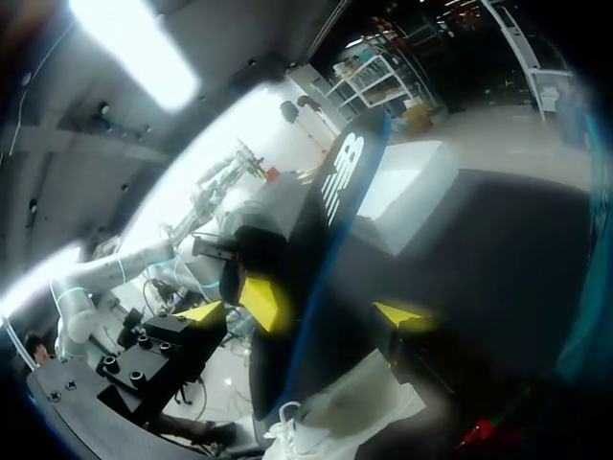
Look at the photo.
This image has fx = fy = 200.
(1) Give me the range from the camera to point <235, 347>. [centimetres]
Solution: 185.8
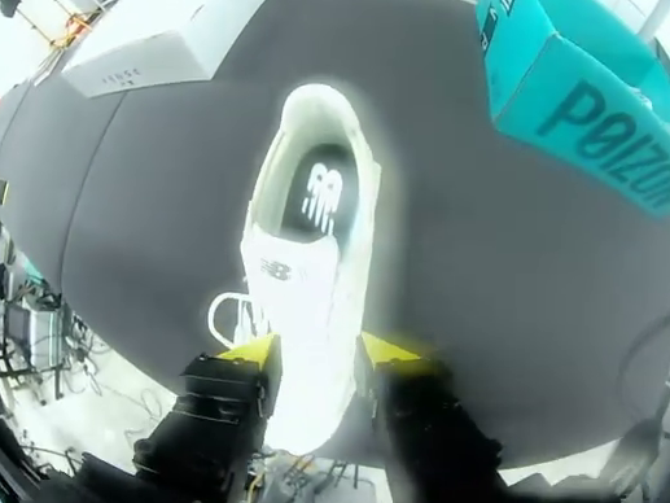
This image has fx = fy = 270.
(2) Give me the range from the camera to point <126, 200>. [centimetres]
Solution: 28.5
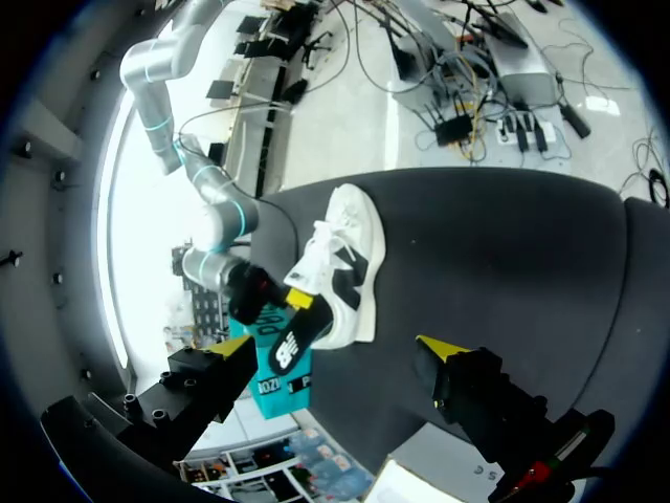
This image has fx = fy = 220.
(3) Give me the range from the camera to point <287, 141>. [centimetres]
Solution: 255.9
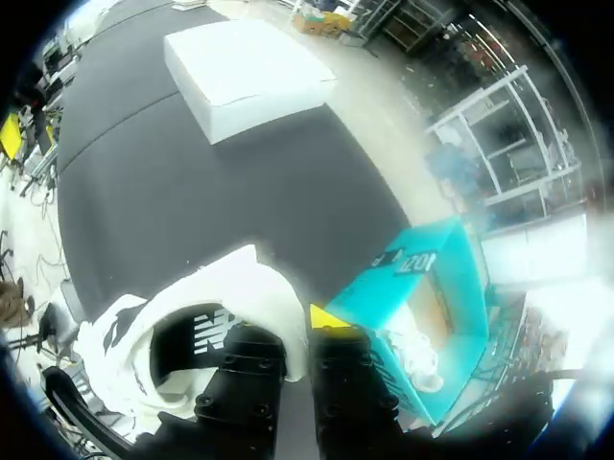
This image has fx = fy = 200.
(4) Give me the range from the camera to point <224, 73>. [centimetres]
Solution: 26.1
